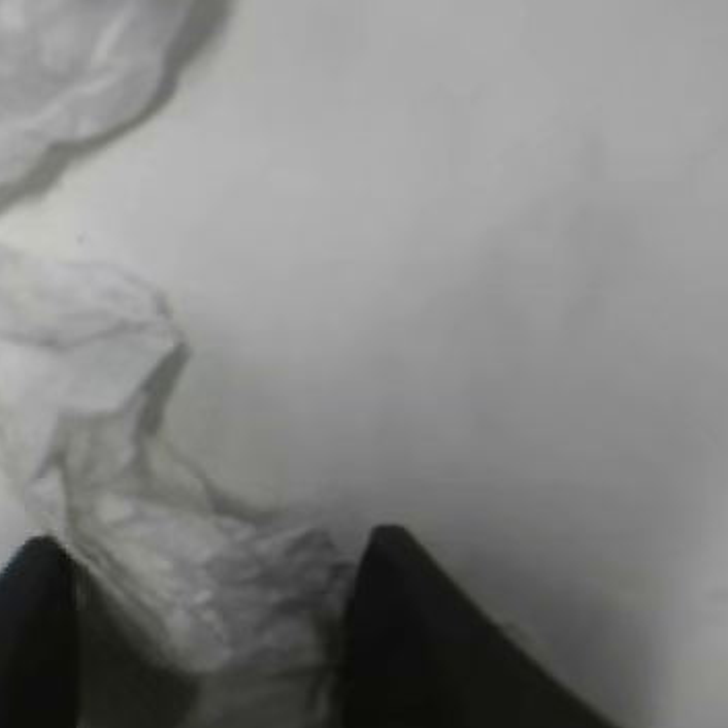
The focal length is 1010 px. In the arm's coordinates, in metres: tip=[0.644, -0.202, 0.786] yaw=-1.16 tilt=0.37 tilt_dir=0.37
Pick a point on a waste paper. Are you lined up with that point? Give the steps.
Waste paper: pixel (182, 570)
Where the gripper would land: (217, 620)
Offset right in the image ≈ -0.004 m
Offset up in the image ≈ 0.006 m
Image right, in the arm's axes = (cos(yaw), sin(yaw)) = (cos(-1.16), sin(-1.16)) = (0.399, -0.917)
Image up, in the arm's axes = (-sin(yaw), cos(yaw)) = (0.917, 0.399)
Move = offset right × image right + offset up × image up = -0.004 × (0.399, -0.917) + 0.006 × (0.917, 0.399) = (0.004, 0.006) m
New position = tip + move = (0.644, -0.202) + (0.004, 0.006) = (0.648, -0.196) m
Distance to move = √(0.004² + 0.006²) = 0.007 m
Lined up (within 0.02 m)? 0.007 < 0.02, so yes
